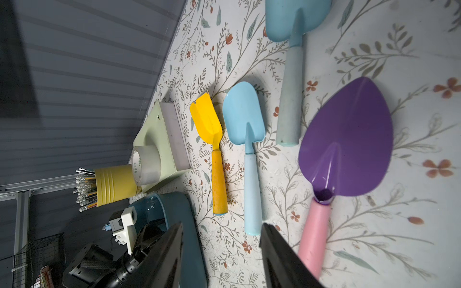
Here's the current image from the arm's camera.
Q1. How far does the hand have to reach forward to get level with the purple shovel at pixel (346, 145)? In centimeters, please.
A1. 6.4 centimeters.

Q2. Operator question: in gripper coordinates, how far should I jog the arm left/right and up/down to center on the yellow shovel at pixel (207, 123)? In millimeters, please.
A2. 34 millimeters left / 22 millimeters down.

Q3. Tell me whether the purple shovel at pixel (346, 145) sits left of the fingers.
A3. No.

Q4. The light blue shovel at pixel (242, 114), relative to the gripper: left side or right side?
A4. Right.

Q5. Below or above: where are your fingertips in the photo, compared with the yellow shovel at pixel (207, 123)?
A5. Below.

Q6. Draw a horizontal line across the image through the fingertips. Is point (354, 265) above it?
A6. No.

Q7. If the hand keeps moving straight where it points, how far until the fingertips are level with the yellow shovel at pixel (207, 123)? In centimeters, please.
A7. 23.0 centimeters.

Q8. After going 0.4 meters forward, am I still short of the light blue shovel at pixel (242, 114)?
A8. No.

